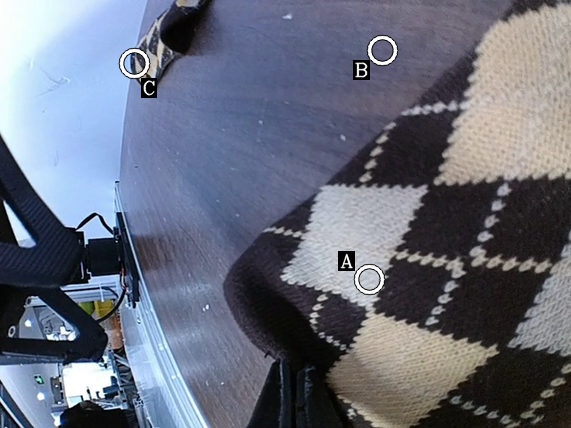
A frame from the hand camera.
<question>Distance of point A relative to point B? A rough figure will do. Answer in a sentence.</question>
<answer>I get 6cm.</answer>
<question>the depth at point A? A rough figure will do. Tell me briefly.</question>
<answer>7cm or so.</answer>
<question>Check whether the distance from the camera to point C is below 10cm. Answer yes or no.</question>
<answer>No.</answer>
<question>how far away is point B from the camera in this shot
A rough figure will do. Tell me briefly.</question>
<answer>Approximately 7cm.</answer>
